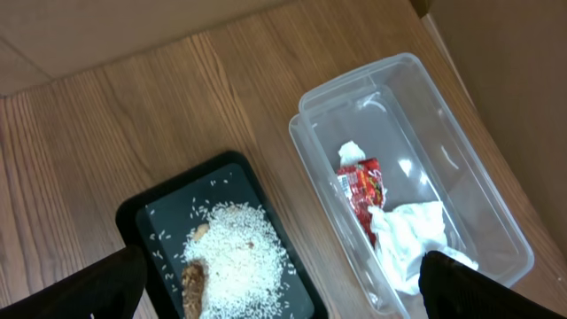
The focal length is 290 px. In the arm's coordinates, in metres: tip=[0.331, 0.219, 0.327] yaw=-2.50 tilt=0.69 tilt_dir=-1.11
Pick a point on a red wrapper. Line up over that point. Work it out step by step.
Red wrapper: pixel (359, 176)
Spot straight below the gripper: (249, 233)
Gap right in the image ~ 0.150 m
Gap up in the image ~ 0.081 m
Image right, in the arm's axes = (cos(yaw), sin(yaw)) = (cos(-2.50), sin(-2.50)) = (-0.801, -0.598)
Image up, in the arm's axes = (-sin(yaw), cos(yaw)) = (0.598, -0.801)
Move = gap right * image right + gap up * image up = 0.150 * (-0.801, -0.598) + 0.081 * (0.598, -0.801) = (-0.072, -0.155) m
Goal = tip + move = (0.331, 0.219) + (-0.072, -0.155) = (0.259, 0.064) m
Length of the move = sqrt((-0.072)**2 + (-0.155)**2) = 0.171 m
Lined up to begin with (within 0.02 m)? 0.171 >= 0.02, so no
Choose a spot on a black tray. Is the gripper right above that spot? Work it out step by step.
Black tray: pixel (156, 212)
Spot straight below the gripper: (249, 233)
Gap right in the image ~ -0.131 m
Gap up in the image ~ 0.029 m
Image right, in the arm's axes = (cos(yaw), sin(yaw)) = (cos(-2.50), sin(-2.50)) = (-0.801, -0.598)
Image up, in the arm's axes = (-sin(yaw), cos(yaw)) = (0.598, -0.801)
Move = gap right * image right + gap up * image up = -0.131 * (-0.801, -0.598) + 0.029 * (0.598, -0.801) = (0.122, 0.055) m
Goal = tip + move = (0.331, 0.219) + (0.122, 0.055) = (0.453, 0.274) m
Length of the move = sqrt(0.122**2 + 0.055**2) = 0.134 m
Lined up (within 0.02 m)? 0.134 >= 0.02, so no
